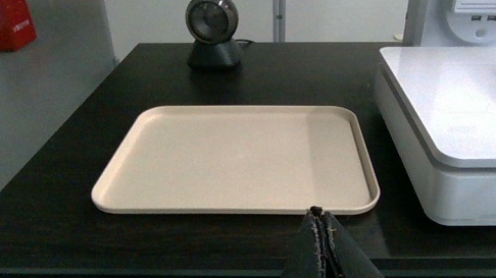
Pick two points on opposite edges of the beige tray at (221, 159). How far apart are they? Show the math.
Real span ~ 30.1 cm
Edges: (111, 159), (369, 160)
Span in the image = sqrt((369 - 111)**2 + (160 - 159)**2) = 258 px
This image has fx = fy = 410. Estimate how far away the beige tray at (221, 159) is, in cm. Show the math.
Depth = focal length * real span / span in the image = 410 * 30.1 / 258 = 47.8 cm
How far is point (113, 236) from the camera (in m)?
0.395
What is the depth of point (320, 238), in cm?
8.6
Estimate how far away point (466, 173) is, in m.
0.355
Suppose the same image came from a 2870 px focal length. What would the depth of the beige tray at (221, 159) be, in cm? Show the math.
Depth = focal length * real span / span in the image = 2870 * 30.1 / 258 = 334.8 cm
